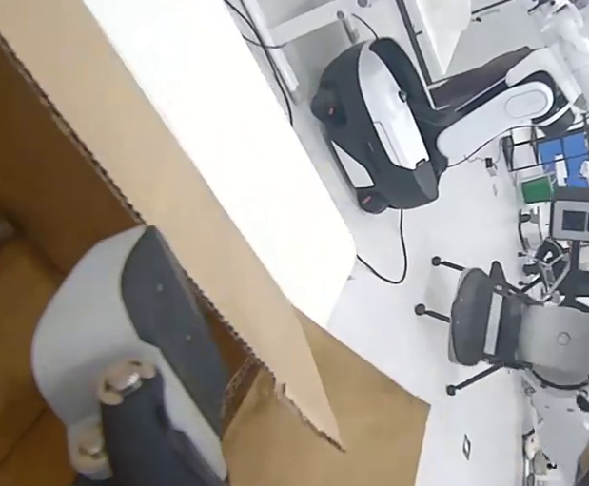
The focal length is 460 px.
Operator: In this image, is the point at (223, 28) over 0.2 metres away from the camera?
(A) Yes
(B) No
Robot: A
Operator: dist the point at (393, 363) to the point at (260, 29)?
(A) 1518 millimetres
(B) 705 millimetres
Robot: A
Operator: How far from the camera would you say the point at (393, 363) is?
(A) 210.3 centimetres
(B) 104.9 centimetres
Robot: A
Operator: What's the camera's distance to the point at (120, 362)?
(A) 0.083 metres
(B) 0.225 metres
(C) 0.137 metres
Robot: A
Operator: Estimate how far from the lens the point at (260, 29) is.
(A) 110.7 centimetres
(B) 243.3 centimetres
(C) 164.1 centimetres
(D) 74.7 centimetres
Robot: C
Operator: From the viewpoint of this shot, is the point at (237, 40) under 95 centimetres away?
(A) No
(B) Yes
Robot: B
